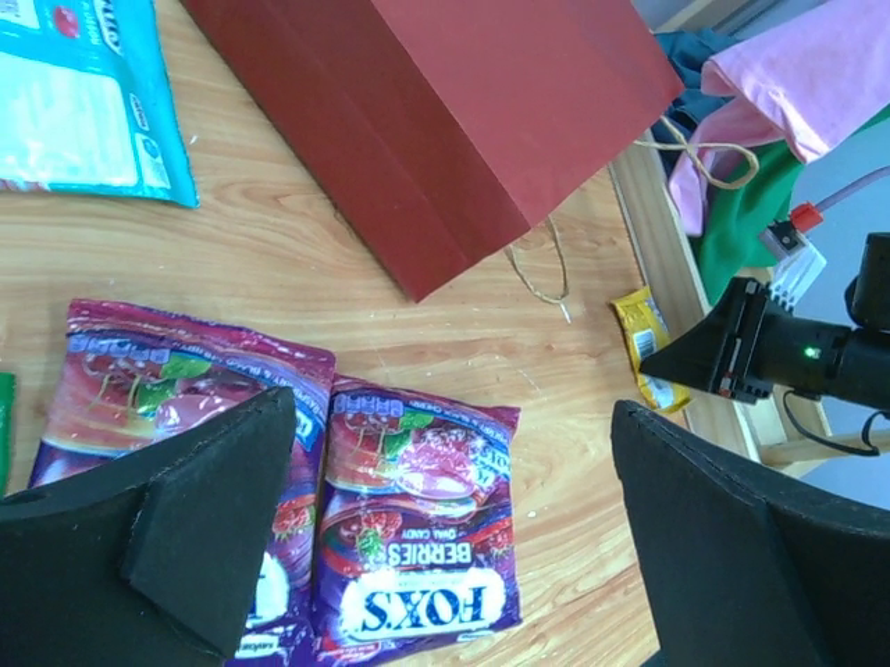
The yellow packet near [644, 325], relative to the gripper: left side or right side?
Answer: Right, no doubt.
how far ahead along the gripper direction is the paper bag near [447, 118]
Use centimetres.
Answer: The paper bag near [447, 118] is 18.9 centimetres ahead.
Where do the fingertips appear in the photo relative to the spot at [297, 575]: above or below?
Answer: The fingertips appear above the spot at [297, 575] in the photo.
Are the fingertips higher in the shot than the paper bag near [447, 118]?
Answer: No.
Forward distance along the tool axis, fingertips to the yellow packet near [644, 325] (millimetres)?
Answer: Close to 277 millimetres.
